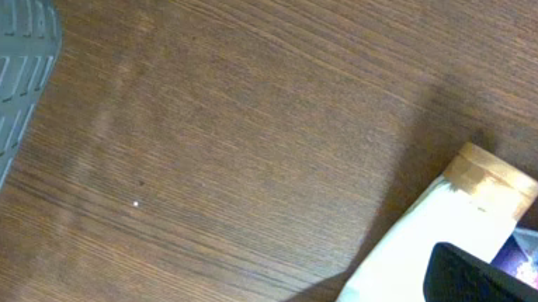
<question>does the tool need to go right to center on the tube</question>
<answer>yes</answer>
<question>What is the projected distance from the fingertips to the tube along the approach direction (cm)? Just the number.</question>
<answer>14.4</answer>
